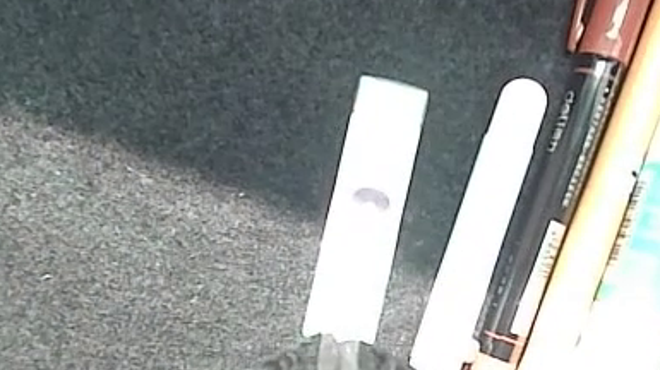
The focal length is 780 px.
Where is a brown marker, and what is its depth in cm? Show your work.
Pixel: (594, 93)
Edges: (539, 140), (592, 159)
Size in pixels = sqrt((592 - 539)**2 + (159 - 140)**2) = 56 px
True size ~ 1.4 cm
Depth = focal length * true size / size in pixels = 780 * 1.4 / 56 = 19.5 cm
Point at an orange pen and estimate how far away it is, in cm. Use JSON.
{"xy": [648, 127], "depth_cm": 18.7}
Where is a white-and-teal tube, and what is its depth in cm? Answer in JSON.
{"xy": [659, 300], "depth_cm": 18.5}
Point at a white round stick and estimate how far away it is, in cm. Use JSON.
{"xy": [487, 202], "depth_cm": 19.1}
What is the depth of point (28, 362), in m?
0.20
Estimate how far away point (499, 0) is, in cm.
19.6
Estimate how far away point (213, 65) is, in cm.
19.5
